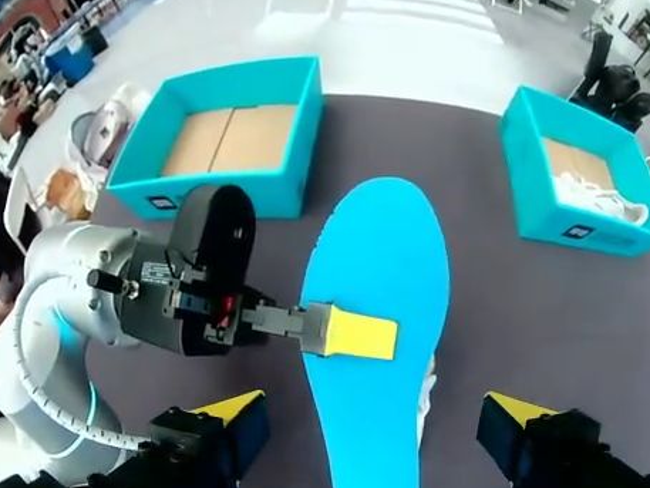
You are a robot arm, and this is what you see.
Prompt: Say the depth of the insole at pixel (377, 295). Use centimetres. Return JSON.
Response: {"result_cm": 16.9}

Prompt: From where this photo was taken, how far away is the point at (216, 135)? Use centimetres. Return JSON.
Response: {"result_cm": 62.8}

Prompt: The point at (323, 347) or the point at (485, 380), farther from camera? Return JSON.
Response: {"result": "point at (485, 380)"}

Prompt: Is the gap between the camera and the point at (346, 268) smaller than 40 centimeters? Return JSON.
Response: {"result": true}

Prompt: Tell me how far into the scene the point at (539, 323) sits, measured from the camera. Use centimetres. Return JSON.
Response: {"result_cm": 41.8}

Prompt: How far is the insole at pixel (377, 295) to the point at (346, 268)? Use centimetres. Return JSON.
Response: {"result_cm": 2.5}

Prompt: Tell me the distance between the point at (216, 135) and the point at (539, 323). Use centimetres. Return JSON.
Response: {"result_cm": 76.9}

